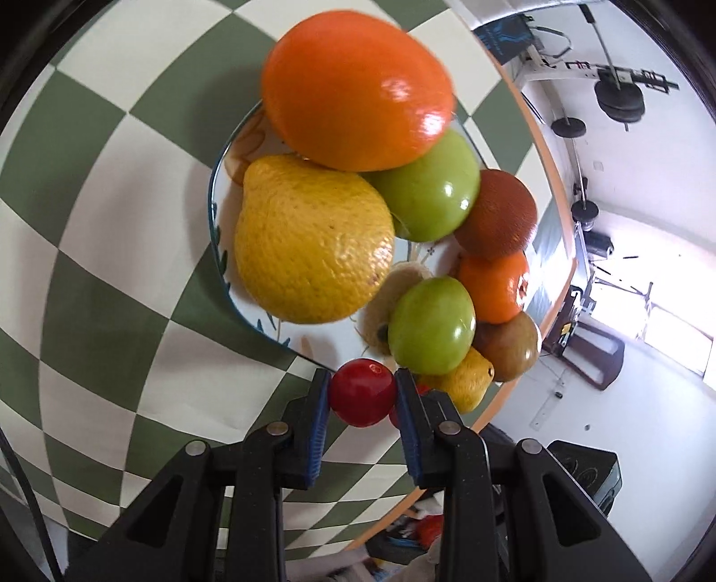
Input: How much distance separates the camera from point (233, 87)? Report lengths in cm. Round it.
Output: 9 centimeters
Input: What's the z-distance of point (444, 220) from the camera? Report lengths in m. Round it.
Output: 0.11 meters
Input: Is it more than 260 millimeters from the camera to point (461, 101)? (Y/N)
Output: N
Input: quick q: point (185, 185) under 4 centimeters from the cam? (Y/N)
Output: N
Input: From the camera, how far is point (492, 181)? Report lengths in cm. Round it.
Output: 13 centimeters
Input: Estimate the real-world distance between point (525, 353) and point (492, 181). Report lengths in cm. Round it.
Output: 14 centimeters
